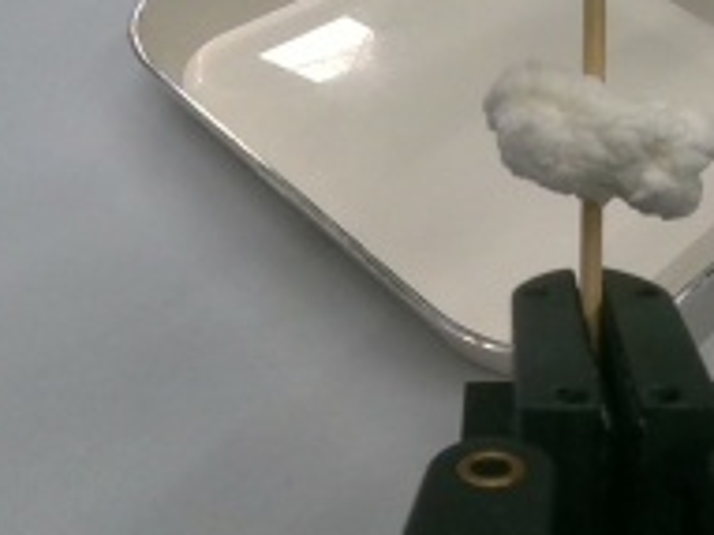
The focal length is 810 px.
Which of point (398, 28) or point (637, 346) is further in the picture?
point (398, 28)

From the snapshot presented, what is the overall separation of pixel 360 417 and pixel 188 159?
0.08 m

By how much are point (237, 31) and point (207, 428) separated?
11.8cm

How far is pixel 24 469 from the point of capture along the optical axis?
15.2 cm

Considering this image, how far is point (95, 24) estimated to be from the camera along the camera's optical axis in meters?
0.24

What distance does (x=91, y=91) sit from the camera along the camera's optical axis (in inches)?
8.56

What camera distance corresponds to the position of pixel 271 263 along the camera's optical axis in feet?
0.59

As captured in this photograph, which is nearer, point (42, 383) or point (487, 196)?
point (42, 383)

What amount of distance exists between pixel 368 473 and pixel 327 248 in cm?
5.4

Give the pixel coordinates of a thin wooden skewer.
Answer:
(592,50)

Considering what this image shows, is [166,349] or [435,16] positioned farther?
[435,16]

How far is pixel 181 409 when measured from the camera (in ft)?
0.52

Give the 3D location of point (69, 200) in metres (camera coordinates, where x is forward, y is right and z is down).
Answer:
(0.194, -0.062, -0.015)

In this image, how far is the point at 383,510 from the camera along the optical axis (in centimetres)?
14.3

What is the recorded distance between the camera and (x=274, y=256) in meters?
0.18

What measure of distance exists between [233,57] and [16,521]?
12.6 centimetres

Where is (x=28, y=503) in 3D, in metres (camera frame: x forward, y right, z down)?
(0.148, -0.055, 0.040)

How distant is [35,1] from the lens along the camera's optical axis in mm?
242
